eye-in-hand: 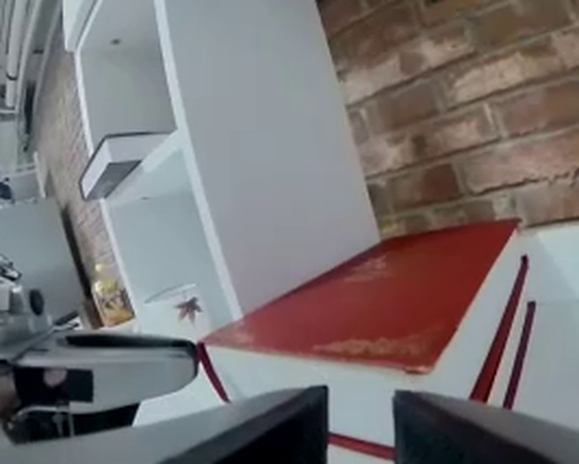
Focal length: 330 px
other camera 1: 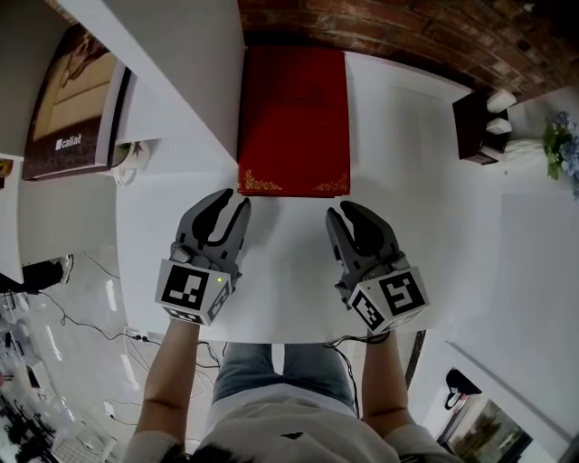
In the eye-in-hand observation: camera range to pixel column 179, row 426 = 7.7 centimetres
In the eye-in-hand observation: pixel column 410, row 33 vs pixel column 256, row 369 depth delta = 20.5 centimetres
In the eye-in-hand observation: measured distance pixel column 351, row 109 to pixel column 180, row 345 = 41.6 centimetres
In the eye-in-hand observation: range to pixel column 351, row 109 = 48.8 centimetres
